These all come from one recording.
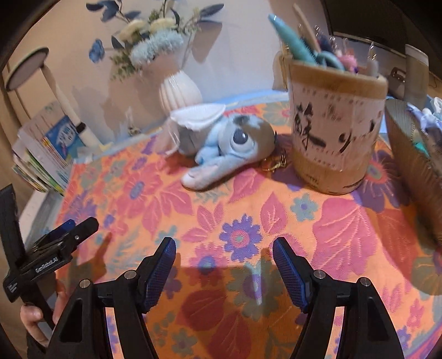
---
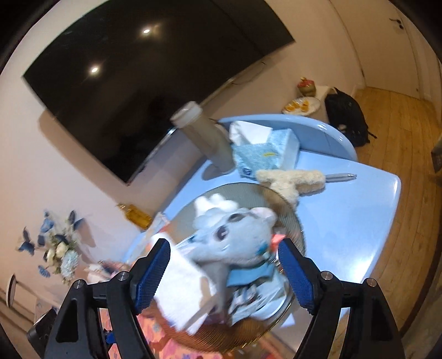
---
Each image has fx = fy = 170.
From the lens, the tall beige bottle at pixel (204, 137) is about 383 millimeters away.
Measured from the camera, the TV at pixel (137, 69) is 319 millimeters away.
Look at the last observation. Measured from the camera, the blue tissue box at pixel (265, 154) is 326 millimeters away.
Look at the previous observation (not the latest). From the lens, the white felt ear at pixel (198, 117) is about 193 millimeters away.
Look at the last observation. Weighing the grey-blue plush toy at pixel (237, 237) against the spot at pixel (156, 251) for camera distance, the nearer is the spot at pixel (156, 251).
